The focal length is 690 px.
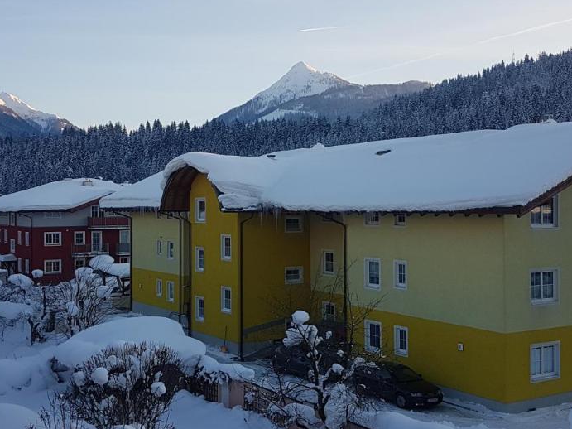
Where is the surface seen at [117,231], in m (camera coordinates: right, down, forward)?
(-14.39, 1.44, 58.59)

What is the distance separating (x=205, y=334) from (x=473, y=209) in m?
16.7

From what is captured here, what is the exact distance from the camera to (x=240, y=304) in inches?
1244

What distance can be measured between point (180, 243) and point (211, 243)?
4.00 metres

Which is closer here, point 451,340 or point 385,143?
point 451,340

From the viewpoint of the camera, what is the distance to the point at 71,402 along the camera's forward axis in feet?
65.1

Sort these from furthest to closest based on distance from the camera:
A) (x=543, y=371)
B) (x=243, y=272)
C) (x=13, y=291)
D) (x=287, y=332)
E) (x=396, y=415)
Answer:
(x=13, y=291) → (x=243, y=272) → (x=543, y=371) → (x=287, y=332) → (x=396, y=415)

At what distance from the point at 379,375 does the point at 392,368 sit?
83 centimetres

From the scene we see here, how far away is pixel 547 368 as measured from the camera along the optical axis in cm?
2376

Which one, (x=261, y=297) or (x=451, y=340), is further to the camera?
(x=261, y=297)

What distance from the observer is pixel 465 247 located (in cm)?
2408

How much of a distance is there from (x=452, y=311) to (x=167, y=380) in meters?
10.1

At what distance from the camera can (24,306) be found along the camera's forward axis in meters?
35.4

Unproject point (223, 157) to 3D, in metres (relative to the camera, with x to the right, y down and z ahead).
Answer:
(-3.12, -2.80, 34.14)

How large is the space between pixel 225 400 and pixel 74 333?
42.5 ft

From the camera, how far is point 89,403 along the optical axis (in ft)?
54.2

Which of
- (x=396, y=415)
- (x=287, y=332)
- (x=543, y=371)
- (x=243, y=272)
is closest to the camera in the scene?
(x=396, y=415)

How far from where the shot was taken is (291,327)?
791 inches

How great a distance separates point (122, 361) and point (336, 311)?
515 inches

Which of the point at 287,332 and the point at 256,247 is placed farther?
the point at 256,247

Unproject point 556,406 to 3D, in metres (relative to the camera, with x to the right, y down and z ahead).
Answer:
(8.97, 6.35, 23.37)

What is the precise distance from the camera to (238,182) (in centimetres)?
3203

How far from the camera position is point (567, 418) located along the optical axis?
22.1m
